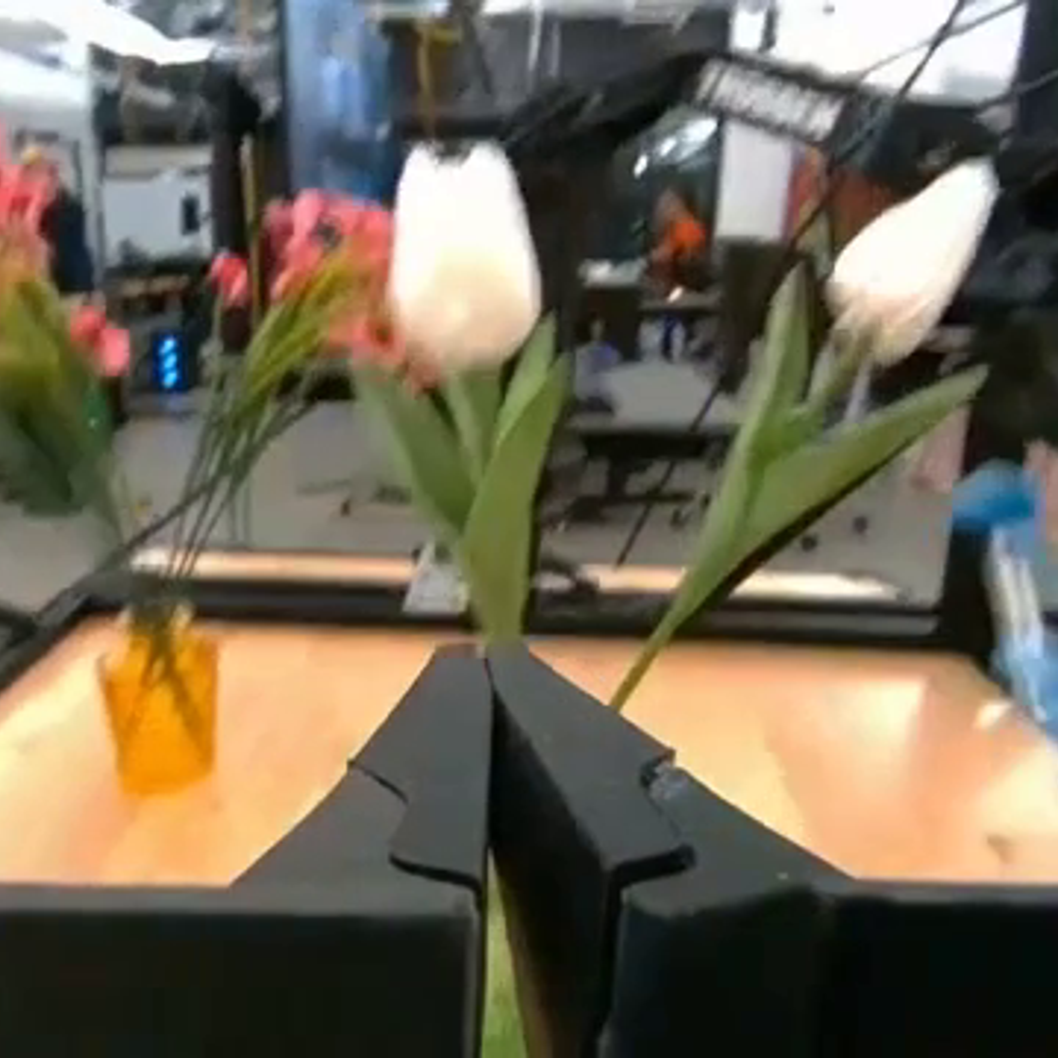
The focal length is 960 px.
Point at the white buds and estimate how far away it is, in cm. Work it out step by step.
Position in the image: (465, 251)
Endpoints: (464, 148), (464, 368)
Span in pixels = 368 - 148 = 220 px
Actual span ≈ 5.0 cm
Distance from the camera = focal length × actual span / span in pixels = 960 × 5.0 / 220 = 21.8 cm
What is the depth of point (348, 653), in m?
0.78
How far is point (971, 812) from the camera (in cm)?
55.4
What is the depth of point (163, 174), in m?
5.19
